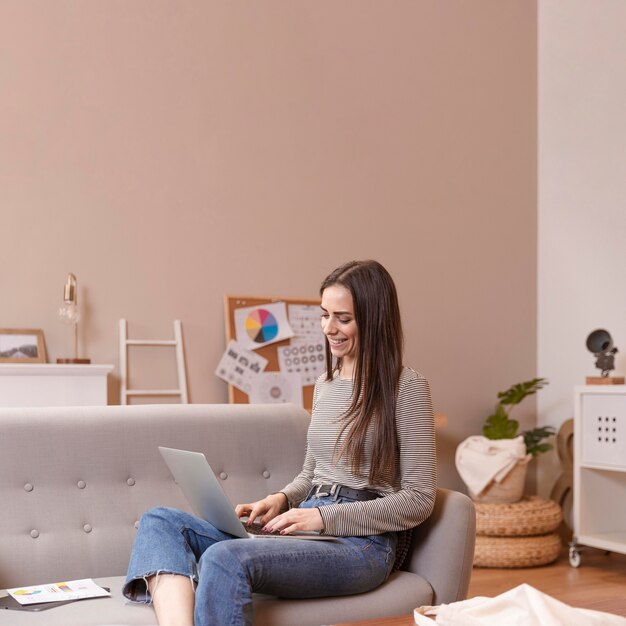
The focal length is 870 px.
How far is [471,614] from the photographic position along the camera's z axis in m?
1.66

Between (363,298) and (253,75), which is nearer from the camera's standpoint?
(363,298)

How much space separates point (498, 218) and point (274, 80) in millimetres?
1612

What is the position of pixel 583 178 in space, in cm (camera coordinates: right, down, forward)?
(155, -77, 500)

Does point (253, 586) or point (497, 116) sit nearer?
point (253, 586)

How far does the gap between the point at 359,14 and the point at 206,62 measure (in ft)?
3.33

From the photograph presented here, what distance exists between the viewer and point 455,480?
497 cm

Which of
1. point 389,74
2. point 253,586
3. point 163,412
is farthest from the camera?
point 389,74

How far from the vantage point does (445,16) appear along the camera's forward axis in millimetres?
5137

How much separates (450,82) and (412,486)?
350cm

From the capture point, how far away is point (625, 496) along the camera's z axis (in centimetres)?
451

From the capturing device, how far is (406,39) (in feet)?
16.4

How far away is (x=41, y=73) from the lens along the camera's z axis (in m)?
3.97

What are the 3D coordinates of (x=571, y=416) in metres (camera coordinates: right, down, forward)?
(1.49, 0.60, 5.05)

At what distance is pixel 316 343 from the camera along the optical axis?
4.56 meters

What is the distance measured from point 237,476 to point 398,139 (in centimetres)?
281

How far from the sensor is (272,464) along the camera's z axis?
8.98 feet

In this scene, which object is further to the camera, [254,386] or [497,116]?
[497,116]

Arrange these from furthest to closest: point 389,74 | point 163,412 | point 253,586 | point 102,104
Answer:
point 389,74
point 102,104
point 163,412
point 253,586

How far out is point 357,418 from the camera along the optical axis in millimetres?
2252

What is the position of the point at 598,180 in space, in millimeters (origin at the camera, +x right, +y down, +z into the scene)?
(1596, -741, 4891)

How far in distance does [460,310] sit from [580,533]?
1.41m

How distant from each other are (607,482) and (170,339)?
2.34m
